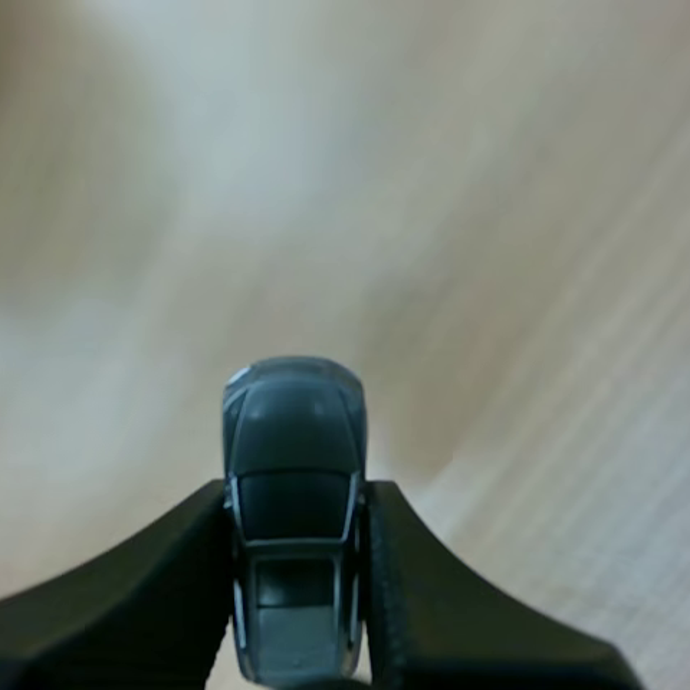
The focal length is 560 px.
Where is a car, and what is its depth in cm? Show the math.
Position in the image: (295, 413)
Edge pixels: (233, 521), (360, 521)
Size in the image = 360 - 233 = 127 px
Real size ~ 2.3 cm
Depth = focal length * real size / size in the image = 560 * 2.3 / 127 = 10.1 cm
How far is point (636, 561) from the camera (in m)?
0.17
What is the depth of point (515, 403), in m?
0.17
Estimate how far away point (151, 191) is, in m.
0.19
